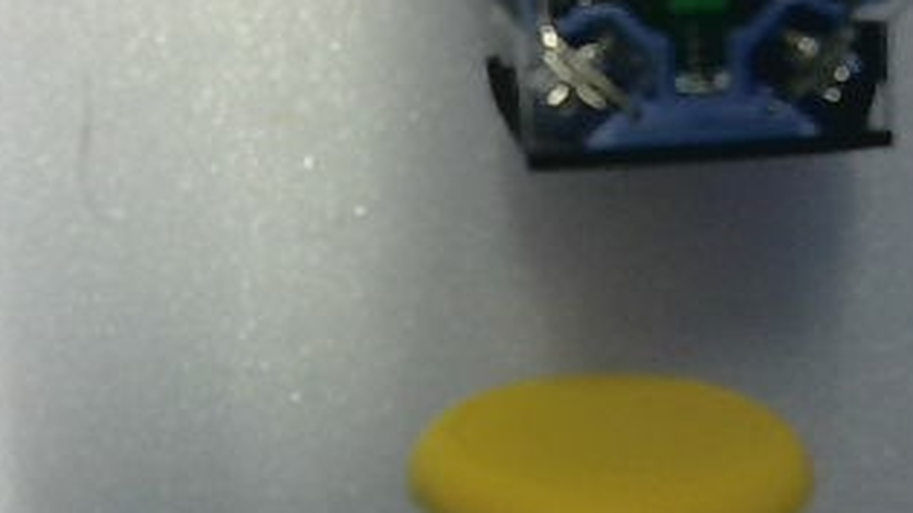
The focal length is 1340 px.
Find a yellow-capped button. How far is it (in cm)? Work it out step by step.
Position in the image: (578, 470)
Edge pixels: (413, 469), (810, 469)
Apparent size = 810 − 413 = 397 px
Actual size ≈ 4.1 cm
Depth = focal length × actual size / apparent size = 1340 × 4.1 / 397 = 13.8 cm
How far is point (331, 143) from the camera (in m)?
0.147
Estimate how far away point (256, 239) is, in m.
0.148
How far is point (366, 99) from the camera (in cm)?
14.6
